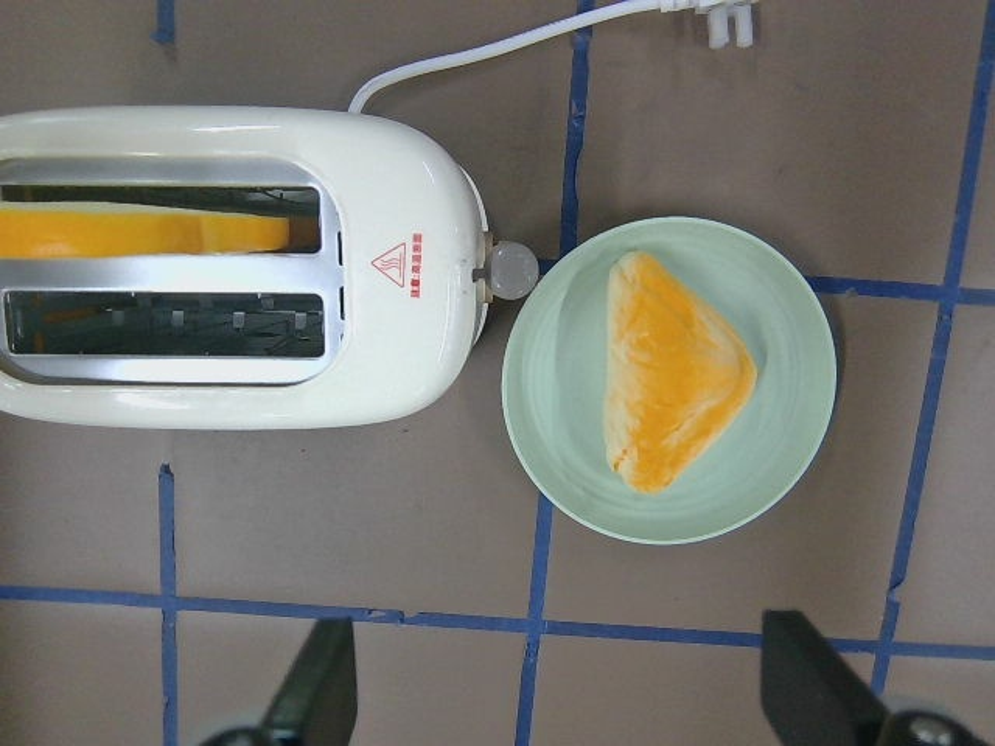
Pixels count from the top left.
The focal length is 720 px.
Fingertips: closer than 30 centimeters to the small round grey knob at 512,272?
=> Yes.
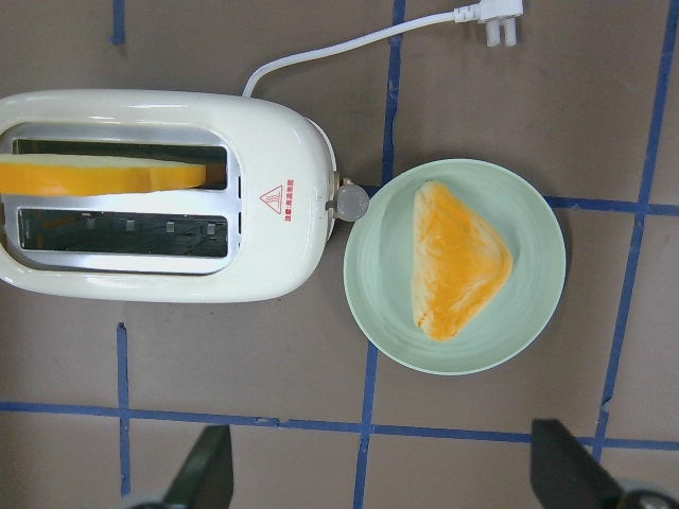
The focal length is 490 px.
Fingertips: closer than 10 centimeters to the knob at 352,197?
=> No.
